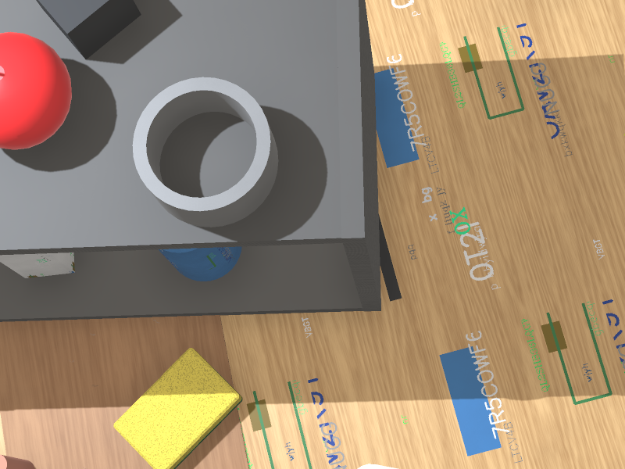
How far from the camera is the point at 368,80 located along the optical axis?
1138 mm

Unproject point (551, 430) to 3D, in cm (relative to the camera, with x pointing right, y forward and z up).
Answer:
(21.3, 122.4, -17.4)

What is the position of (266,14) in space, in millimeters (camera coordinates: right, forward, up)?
(-34, 1004, 160)

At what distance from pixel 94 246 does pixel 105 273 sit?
11.82 inches

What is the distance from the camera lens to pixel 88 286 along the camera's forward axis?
1.273m

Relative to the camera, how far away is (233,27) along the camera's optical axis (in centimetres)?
100.4

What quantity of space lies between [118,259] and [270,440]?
219mm

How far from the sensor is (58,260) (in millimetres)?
1222

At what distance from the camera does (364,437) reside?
123.7 centimetres

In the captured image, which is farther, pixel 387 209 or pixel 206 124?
pixel 387 209

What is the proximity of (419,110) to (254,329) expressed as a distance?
0.258 metres

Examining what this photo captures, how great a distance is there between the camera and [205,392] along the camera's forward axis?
122.9 cm

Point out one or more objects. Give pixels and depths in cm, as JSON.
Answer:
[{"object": "sponge", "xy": [178, 411], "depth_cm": 122.8}]

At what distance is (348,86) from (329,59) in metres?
0.025

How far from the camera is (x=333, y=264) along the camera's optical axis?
1257mm

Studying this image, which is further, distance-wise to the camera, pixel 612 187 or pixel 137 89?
pixel 612 187

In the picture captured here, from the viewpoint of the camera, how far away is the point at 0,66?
3.057 feet

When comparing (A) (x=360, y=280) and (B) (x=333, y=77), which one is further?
(A) (x=360, y=280)
